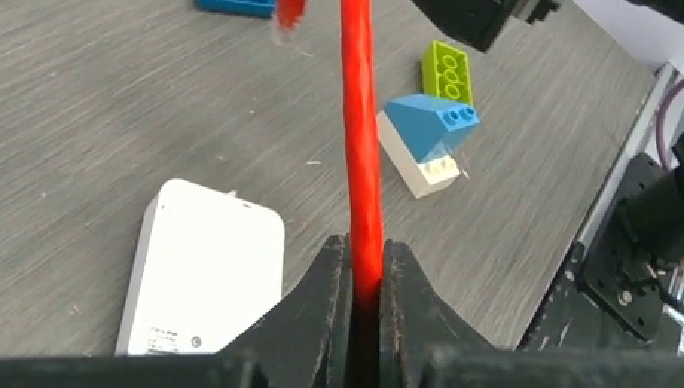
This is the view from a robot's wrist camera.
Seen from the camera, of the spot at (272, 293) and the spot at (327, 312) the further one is the spot at (272, 293).
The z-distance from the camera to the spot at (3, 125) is 33.4 cm.
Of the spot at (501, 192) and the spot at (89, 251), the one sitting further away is the spot at (501, 192).
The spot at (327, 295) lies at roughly 10.4 cm from the camera.
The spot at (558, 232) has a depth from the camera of 48.4 cm.
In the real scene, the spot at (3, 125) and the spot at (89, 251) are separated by 8.2 cm, point to point.
